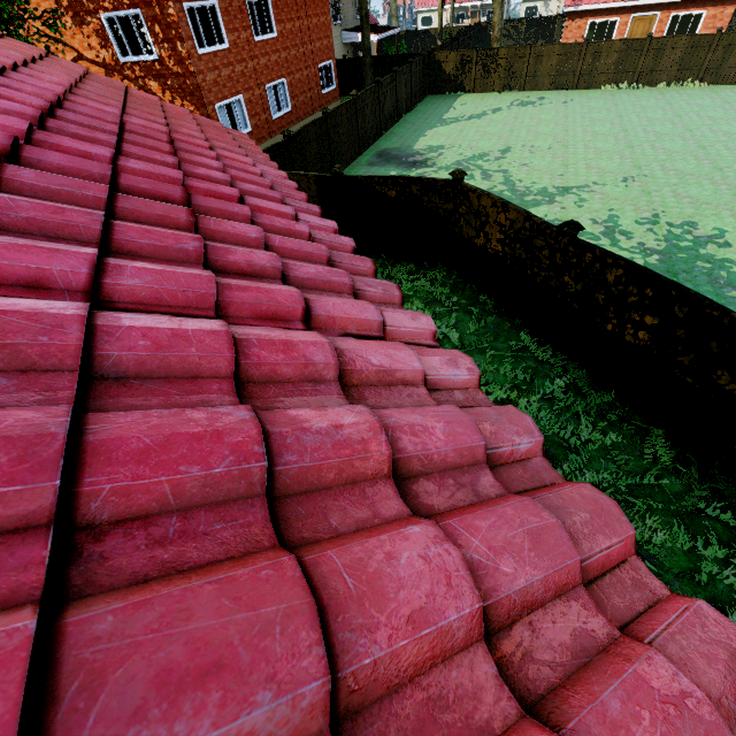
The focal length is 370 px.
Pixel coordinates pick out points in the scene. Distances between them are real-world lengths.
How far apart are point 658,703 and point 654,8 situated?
39.4 meters

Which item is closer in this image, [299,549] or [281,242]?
[299,549]

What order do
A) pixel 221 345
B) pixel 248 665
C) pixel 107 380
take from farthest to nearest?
1. pixel 221 345
2. pixel 107 380
3. pixel 248 665

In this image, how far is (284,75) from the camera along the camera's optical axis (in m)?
19.0

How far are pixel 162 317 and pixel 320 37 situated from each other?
27469 mm

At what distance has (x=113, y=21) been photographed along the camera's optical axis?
14.1m

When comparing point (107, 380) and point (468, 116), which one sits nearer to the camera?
point (107, 380)

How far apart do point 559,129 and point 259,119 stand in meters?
14.9

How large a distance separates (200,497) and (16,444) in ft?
1.40

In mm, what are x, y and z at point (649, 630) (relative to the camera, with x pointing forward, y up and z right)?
(1270, -907, 970)

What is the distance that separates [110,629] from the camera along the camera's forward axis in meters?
0.69

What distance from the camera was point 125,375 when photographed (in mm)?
1283

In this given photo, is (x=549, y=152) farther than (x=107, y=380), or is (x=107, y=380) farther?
(x=549, y=152)

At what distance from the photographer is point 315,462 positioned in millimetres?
1228

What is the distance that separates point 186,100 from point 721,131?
75.2 ft

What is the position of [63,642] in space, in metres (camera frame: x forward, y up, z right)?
(0.66, -0.49, -0.54)

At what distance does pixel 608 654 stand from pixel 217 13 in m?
21.2

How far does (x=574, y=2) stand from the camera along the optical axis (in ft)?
84.2

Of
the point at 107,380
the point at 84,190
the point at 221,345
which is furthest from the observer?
the point at 84,190

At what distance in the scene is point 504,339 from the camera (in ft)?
26.4

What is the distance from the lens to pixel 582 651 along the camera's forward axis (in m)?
1.13

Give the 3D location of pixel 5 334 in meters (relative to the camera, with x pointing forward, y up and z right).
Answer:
(1.12, 0.10, -1.11)

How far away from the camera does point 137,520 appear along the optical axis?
0.93m
